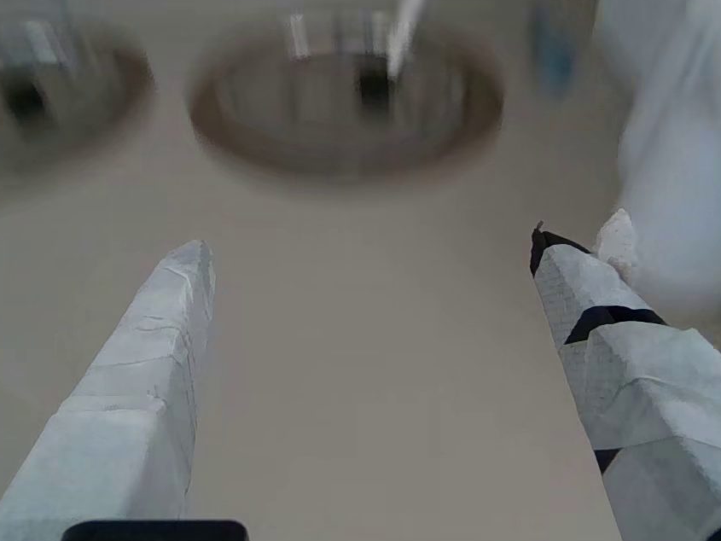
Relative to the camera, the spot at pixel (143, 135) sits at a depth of 19.0 in.
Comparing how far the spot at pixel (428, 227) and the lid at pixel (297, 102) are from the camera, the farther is the lid at pixel (297, 102).
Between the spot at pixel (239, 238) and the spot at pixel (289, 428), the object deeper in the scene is the spot at pixel (239, 238).
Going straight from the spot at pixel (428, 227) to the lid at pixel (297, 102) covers 7.7 in.
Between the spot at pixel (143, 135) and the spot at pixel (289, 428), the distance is 12.3 in.
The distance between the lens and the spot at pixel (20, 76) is 22.0 in.
